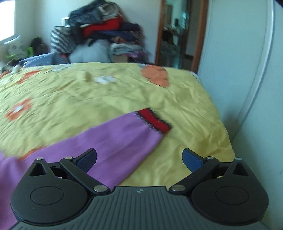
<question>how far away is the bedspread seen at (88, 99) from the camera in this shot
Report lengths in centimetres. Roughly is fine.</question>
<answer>27 cm</answer>
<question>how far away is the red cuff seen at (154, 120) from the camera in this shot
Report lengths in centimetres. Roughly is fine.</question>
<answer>22 cm</answer>
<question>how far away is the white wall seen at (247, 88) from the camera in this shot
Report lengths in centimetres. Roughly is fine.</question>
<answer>41 cm</answer>
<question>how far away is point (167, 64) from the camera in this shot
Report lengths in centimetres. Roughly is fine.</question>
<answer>287 cm</answer>
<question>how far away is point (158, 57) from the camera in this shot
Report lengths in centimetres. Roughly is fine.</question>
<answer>208 cm</answer>
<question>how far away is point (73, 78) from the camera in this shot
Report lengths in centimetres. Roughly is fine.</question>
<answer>36 cm</answer>
